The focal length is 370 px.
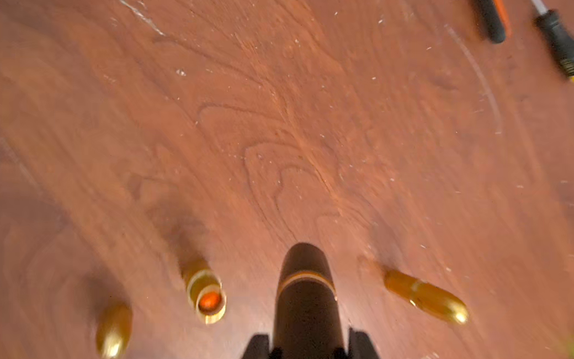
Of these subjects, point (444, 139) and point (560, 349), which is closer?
point (444, 139)

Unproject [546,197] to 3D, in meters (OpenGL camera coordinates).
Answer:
(0.284, -0.018, -0.392)

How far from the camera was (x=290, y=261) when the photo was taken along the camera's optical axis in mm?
130

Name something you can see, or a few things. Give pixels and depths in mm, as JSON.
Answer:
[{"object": "black lipstick", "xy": [302, 297], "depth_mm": 106}]

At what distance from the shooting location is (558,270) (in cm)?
40.2

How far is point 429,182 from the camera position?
0.332 m

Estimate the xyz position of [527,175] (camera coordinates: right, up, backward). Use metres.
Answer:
(0.257, 0.004, -0.380)

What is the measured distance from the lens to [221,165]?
0.265 metres

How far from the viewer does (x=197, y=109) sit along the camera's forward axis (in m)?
0.258

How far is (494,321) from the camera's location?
0.367 meters

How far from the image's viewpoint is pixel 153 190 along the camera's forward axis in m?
0.251

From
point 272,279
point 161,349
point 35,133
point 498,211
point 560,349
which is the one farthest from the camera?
point 560,349

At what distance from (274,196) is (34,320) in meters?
0.156

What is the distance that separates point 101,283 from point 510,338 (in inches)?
14.67

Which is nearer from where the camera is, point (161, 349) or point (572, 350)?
point (161, 349)

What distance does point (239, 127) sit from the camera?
268mm

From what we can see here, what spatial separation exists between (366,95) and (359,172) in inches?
2.39

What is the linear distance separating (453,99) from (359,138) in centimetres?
11.3
